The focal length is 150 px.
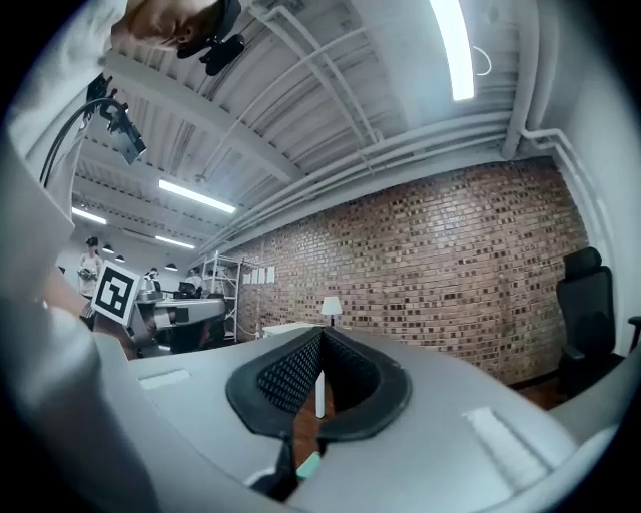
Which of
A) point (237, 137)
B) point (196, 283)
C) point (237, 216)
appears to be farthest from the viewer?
point (237, 216)

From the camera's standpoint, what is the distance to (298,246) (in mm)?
2344

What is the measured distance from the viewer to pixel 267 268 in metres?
2.681

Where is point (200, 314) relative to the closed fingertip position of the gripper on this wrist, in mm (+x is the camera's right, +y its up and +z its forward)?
(-163, -34, 63)

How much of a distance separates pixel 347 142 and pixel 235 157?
1.589 m

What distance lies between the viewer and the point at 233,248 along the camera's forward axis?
12.592 feet

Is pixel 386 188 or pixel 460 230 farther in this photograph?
pixel 386 188

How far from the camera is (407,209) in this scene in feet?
5.011

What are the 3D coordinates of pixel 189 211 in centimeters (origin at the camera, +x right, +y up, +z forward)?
(-333.9, 101.8, 302.0)

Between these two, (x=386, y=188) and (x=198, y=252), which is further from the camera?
(x=198, y=252)

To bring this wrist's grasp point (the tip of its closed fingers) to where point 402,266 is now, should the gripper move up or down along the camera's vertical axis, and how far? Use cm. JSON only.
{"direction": "down", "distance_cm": 8.7}

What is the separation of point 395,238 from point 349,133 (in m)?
1.409

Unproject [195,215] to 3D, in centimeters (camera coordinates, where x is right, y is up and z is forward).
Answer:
(-333.1, 95.9, 324.0)

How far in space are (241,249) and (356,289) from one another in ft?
9.990

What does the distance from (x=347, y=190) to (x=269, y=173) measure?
126.2 cm

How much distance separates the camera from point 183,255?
4560mm

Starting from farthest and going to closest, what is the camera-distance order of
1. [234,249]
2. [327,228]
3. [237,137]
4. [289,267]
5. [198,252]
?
[198,252], [234,249], [289,267], [327,228], [237,137]

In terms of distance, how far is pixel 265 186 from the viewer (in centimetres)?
249.2

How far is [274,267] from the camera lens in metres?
2.579

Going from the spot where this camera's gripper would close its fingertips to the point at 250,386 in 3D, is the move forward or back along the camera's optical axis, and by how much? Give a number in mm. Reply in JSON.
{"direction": "back", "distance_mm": 59}

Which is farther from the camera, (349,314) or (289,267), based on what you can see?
(289,267)

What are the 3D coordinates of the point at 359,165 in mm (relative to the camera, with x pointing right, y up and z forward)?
(422, 999, 1582)

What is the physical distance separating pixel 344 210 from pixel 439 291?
1.482 meters

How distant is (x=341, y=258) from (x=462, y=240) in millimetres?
1339

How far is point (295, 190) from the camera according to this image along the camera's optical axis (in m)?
2.290

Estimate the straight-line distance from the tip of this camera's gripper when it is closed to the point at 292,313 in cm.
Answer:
221.3

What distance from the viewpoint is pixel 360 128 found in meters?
1.437
